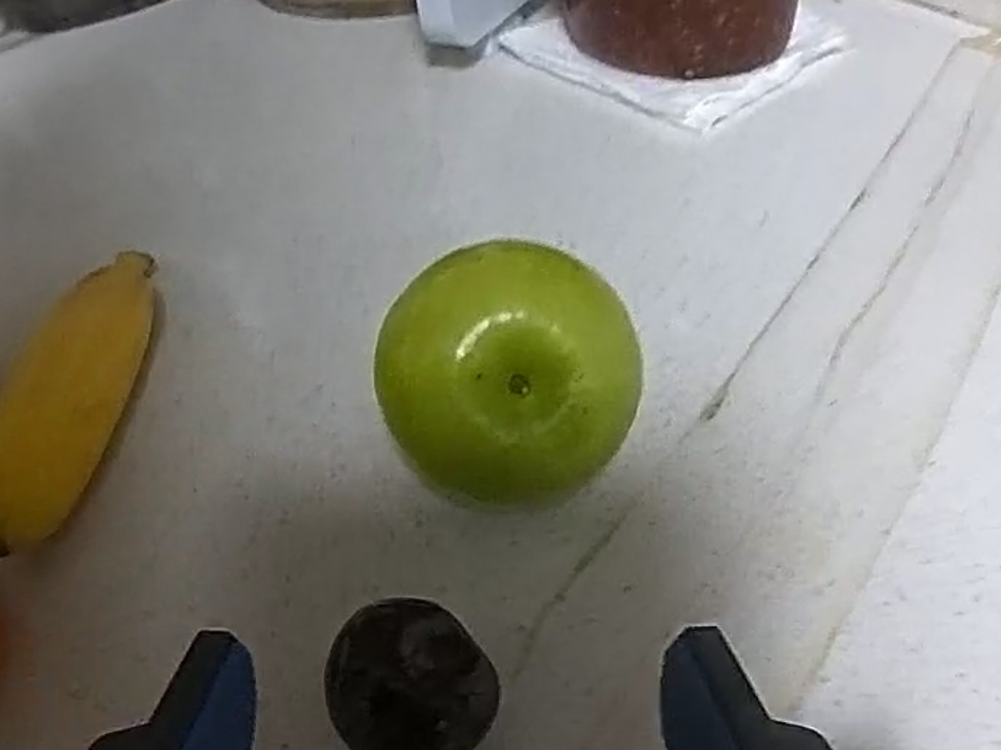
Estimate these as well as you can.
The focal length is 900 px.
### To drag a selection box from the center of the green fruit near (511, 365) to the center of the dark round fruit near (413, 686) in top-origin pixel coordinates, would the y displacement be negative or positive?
Positive.

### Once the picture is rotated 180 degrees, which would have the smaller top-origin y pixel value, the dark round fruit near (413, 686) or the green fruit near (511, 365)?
The dark round fruit.

